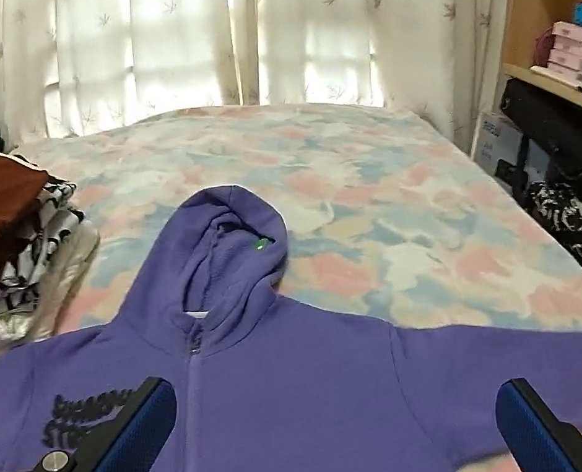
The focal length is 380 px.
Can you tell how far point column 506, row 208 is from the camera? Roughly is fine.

roughly 0.69 meters

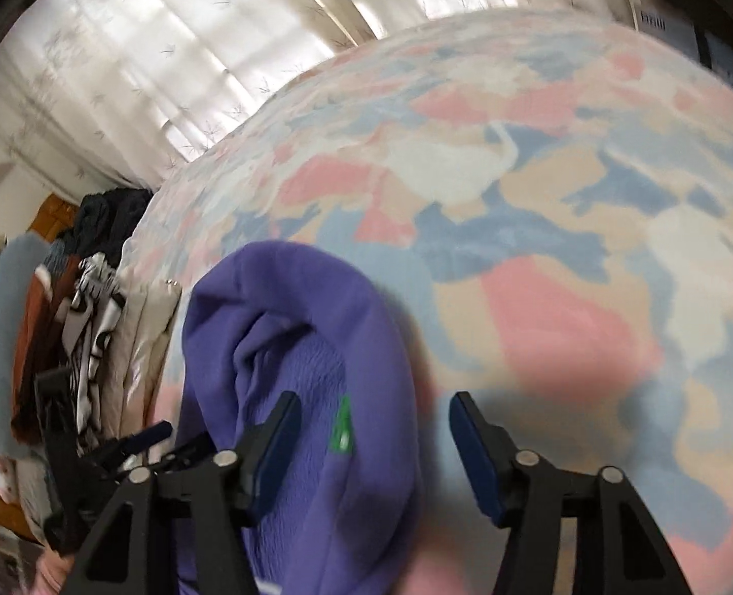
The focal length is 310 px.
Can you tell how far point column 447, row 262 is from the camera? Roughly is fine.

roughly 0.20 meters

